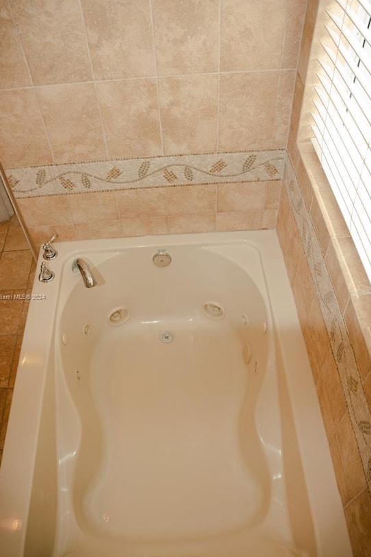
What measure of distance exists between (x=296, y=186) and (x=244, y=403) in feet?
2.93

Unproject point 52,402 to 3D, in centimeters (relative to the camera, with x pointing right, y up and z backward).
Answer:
(-47, -44, -154)

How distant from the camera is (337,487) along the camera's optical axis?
1.24m

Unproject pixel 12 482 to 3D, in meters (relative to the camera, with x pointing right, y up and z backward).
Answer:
(-0.52, -0.61, -1.29)

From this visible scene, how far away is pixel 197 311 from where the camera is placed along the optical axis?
2.16 meters

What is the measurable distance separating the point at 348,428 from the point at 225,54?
1.21 m

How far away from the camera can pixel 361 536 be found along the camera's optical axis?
1074mm

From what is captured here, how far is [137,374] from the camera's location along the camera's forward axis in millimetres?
1996

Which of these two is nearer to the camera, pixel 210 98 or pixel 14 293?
pixel 210 98

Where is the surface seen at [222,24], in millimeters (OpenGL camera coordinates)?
(114, 786, -1414)

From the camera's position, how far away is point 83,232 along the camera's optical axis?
6.48 ft

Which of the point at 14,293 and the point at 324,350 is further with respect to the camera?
the point at 14,293

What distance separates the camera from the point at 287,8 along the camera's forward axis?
139cm

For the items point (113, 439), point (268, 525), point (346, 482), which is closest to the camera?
point (346, 482)

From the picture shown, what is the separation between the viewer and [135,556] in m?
1.37

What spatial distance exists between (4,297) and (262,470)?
1602mm

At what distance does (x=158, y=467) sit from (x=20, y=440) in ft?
1.89

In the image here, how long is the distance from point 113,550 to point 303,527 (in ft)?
2.00

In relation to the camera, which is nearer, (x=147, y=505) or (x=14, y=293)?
(x=147, y=505)

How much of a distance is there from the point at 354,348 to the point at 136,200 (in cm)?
110

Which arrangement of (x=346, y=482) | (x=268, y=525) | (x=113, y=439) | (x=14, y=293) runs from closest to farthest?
(x=346, y=482) → (x=268, y=525) → (x=113, y=439) → (x=14, y=293)

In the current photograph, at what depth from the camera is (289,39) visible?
146 centimetres

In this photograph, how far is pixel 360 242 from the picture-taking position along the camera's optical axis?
1151 mm
